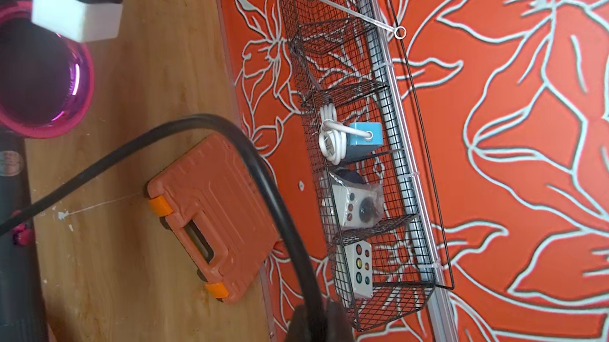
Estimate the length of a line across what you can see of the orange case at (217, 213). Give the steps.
Real span: about 26.8 cm
Opposite edges: (179, 158), (258, 273)
Apparent span = sqrt((258 - 179)^2 + (273 - 158)^2) = 140 px
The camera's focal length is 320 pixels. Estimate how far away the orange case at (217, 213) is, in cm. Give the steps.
Depth = focal length * real span / apparent span = 320 * 26.8 / 140 = 61.3 cm
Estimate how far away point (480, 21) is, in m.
0.54
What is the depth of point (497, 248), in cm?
53.6
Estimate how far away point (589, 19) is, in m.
0.47
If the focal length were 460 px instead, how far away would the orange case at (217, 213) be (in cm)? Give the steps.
Depth = focal length * real span / apparent span = 460 * 26.8 / 140 = 88.1 cm
